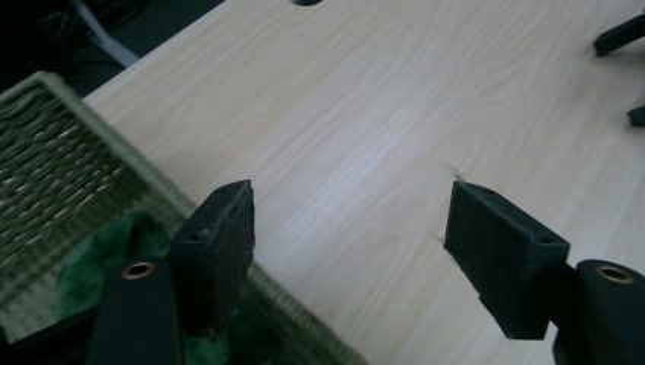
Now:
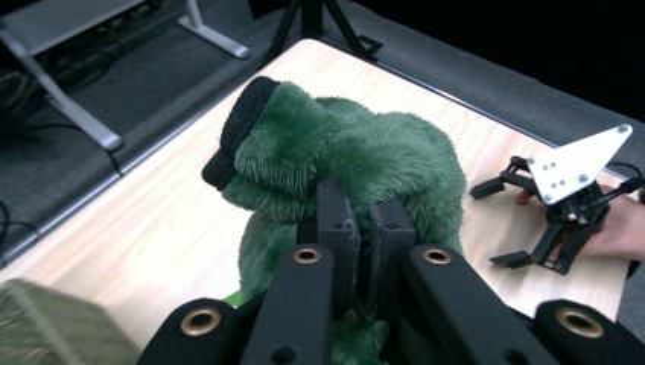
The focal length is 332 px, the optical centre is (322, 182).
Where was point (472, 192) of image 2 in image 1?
[596, 42]
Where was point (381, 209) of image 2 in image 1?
moved
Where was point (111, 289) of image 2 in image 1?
[158, 144]
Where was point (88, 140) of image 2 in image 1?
hidden
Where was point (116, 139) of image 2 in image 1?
hidden
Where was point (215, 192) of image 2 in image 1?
[271, 52]
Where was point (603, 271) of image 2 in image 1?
out of view
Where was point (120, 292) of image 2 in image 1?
[168, 147]
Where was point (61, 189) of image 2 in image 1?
hidden
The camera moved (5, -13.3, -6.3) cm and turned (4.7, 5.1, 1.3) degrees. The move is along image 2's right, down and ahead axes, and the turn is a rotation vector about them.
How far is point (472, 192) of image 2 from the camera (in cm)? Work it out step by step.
Same point in image 1: (596, 42)
Lens distortion: small
With the camera's turn undone = (596, 42) rotated by (-4.7, -5.1, -1.3) degrees = (540, 76)
Parallax in y = 76 - 192 = -116 px
Pixels from centre = 76 - 182 = -106 px
Depth = (focal length * move down - pixels from centre * move ahead) / parallax = (332 * (-13.3) - (-106) * (-6.3)) / (-116) = (-4415.6 - 667.8) / (-116) = -5083.4 / (-116) = 43.8 cm
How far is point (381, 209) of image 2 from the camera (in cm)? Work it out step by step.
Same point in image 1: it moved, so can't triangulate
Depth ≈ 8.8 cm
